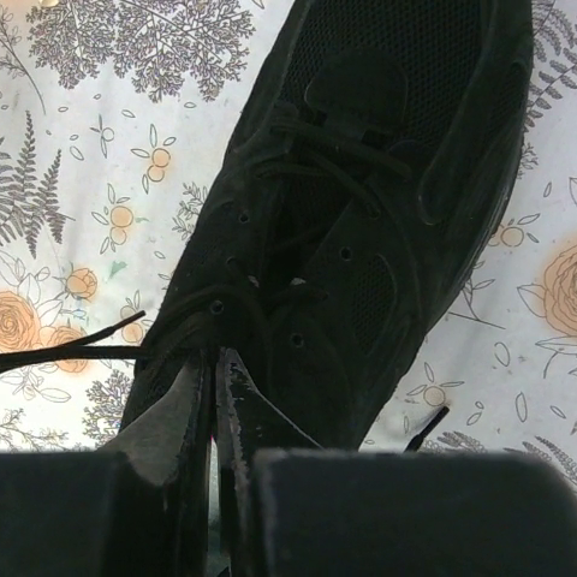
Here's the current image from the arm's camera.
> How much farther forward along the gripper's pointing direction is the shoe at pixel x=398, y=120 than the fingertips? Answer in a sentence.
In the gripper's forward direction, the gap from the tips to the shoe at pixel x=398, y=120 measures 2.2 inches.
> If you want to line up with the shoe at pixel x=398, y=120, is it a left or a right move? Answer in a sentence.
Aligning the TCP with the shoe at pixel x=398, y=120 requires a shift to the right.
